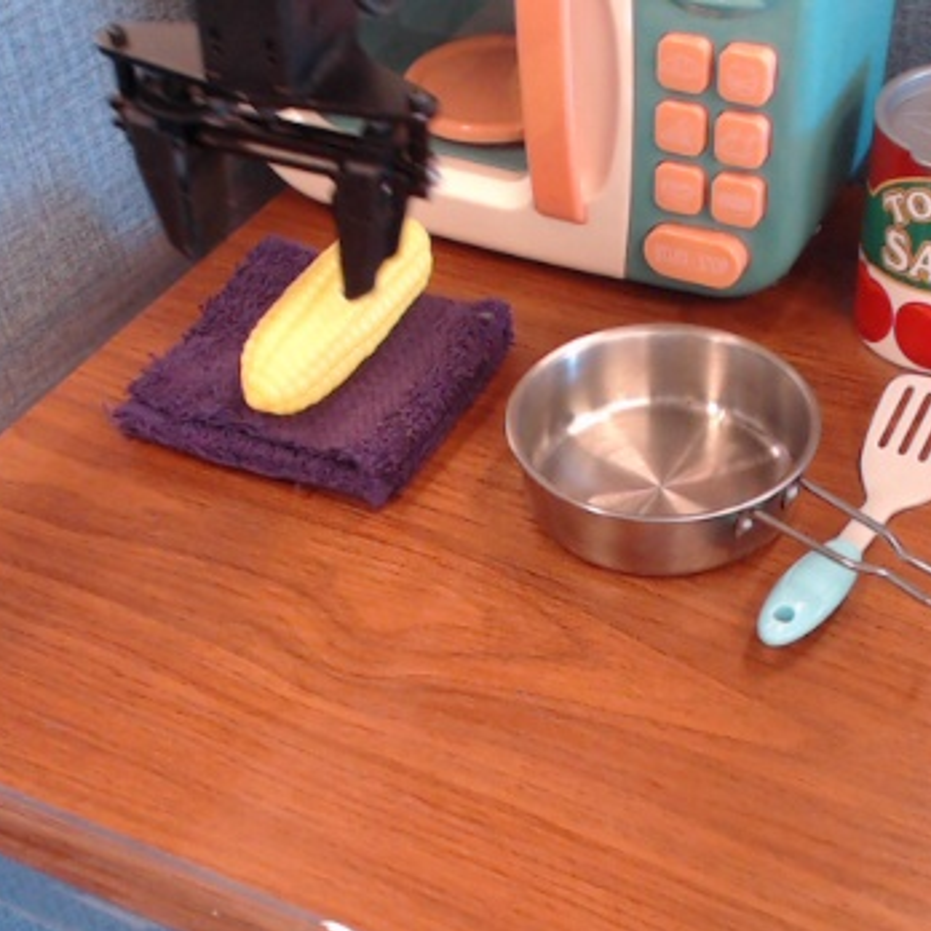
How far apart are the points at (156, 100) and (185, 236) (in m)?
0.043
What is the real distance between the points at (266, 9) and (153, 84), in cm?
5.9
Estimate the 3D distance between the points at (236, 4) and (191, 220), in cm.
8.3
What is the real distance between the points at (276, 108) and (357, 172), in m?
0.028
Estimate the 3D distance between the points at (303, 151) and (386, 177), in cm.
2.8
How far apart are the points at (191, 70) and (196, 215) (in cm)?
5.2
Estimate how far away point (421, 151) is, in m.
0.466
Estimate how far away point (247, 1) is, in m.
0.434
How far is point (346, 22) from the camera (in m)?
0.474
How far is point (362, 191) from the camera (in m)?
0.467
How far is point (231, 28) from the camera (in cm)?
44.2
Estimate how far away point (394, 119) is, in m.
0.454
